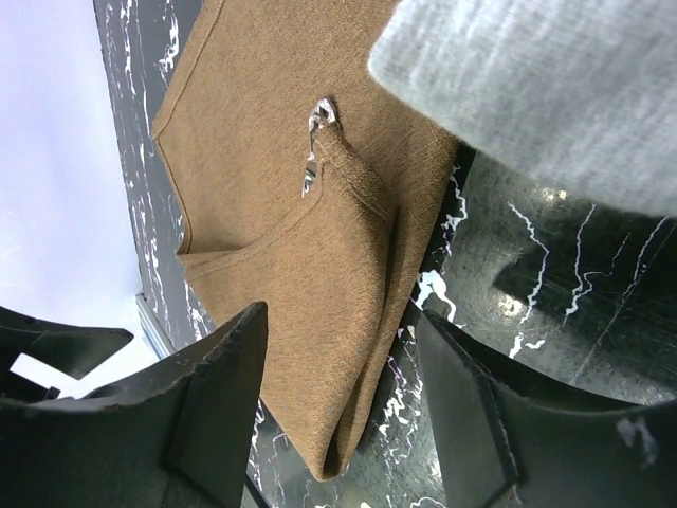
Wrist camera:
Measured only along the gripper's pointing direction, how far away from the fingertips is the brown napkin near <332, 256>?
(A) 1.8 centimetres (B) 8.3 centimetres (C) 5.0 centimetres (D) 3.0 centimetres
C
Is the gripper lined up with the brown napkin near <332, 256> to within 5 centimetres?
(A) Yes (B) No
A
